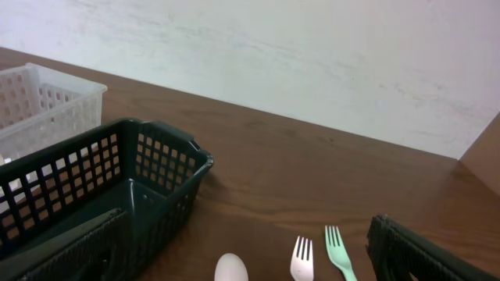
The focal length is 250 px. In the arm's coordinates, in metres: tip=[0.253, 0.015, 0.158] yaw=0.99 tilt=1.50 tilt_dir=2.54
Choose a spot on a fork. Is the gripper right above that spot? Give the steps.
Fork: pixel (301, 264)
Going straight down, the gripper lands: below the picture
Gap right in the picture ~ 0.090 m
Gap up in the picture ~ 0.113 m
Picture right, in the arm's axes = (cos(yaw), sin(yaw)) = (cos(0.99), sin(0.99)) = (0.549, 0.836)
Picture up, in the arm's axes = (-sin(yaw), cos(yaw)) = (-0.836, 0.549)
Move = gap right * picture right + gap up * picture up = 0.090 * (0.549, 0.836) + 0.113 * (-0.836, 0.549) = (-0.045, 0.137) m
Target = tip + move = (0.253, 0.015) + (-0.045, 0.137) = (0.208, 0.152) m
Length of the move = sqrt((-0.045)**2 + 0.137**2) = 0.144 m
Lined up (within 0.02 m)? 0.144 >= 0.02, so no
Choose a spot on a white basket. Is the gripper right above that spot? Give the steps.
White basket: pixel (66, 110)
Going straight down, the gripper lands: below the picture
Gap right in the picture ~ -0.201 m
Gap up in the picture ~ 0.204 m
Picture right, in the arm's axes = (cos(yaw), sin(yaw)) = (cos(0.99), sin(0.99)) = (0.549, 0.836)
Picture up, in the arm's axes = (-sin(yaw), cos(yaw)) = (-0.836, 0.549)
Move = gap right * picture right + gap up * picture up = -0.201 * (0.549, 0.836) + 0.204 * (-0.836, 0.549) = (-0.281, -0.056) m
Target = tip + move = (0.253, 0.015) + (-0.281, -0.056) = (-0.028, -0.041) m
Length of the move = sqrt((-0.281)**2 + (-0.056)**2) = 0.287 m
Lined up (within 0.02 m)? 0.287 >= 0.02, so no
